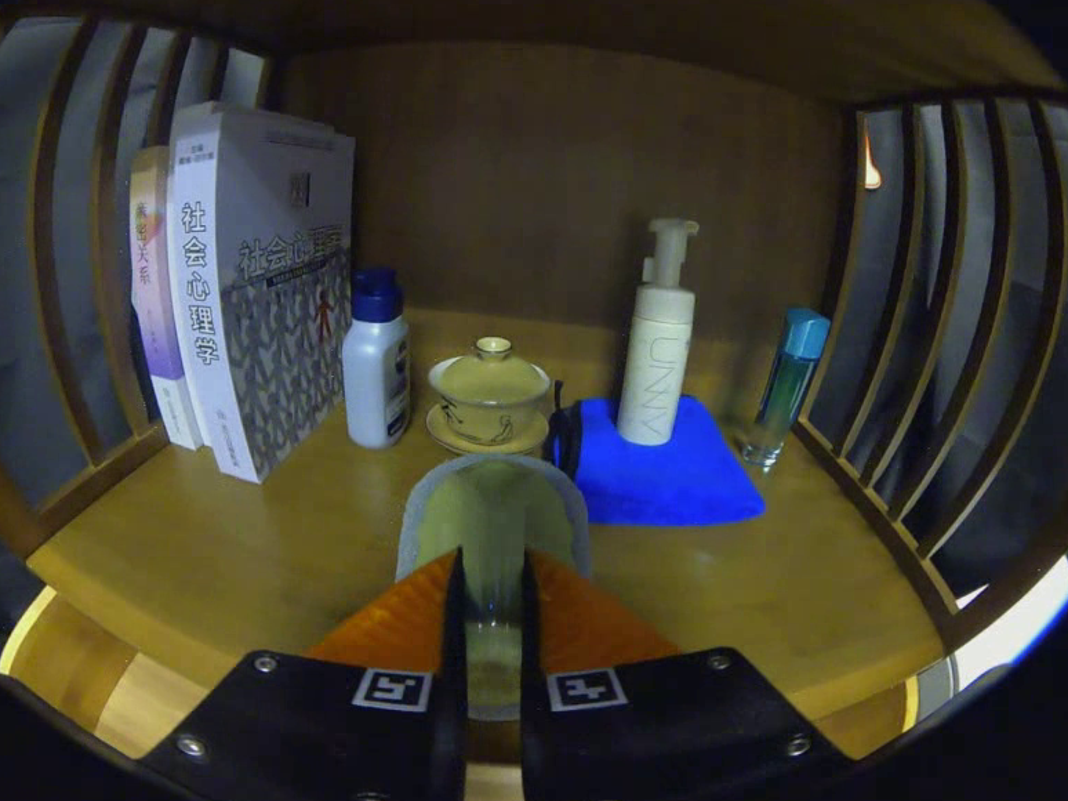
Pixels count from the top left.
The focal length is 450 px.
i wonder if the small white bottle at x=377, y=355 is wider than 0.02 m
yes

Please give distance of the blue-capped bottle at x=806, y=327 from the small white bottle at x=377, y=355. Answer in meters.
0.305

